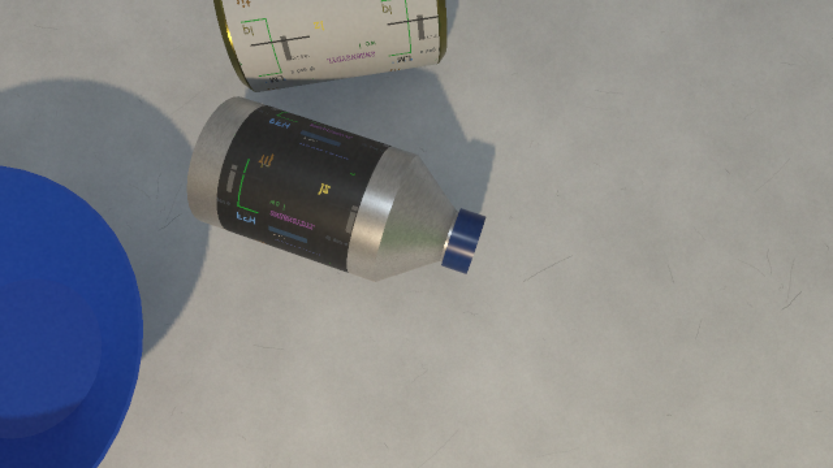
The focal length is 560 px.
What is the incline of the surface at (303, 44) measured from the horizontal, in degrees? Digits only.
59

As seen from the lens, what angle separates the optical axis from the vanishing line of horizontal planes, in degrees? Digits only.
77

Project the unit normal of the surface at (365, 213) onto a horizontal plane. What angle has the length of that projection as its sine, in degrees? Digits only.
18

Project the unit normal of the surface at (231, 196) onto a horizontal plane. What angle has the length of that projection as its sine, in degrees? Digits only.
40

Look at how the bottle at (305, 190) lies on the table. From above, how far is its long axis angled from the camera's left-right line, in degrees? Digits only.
19

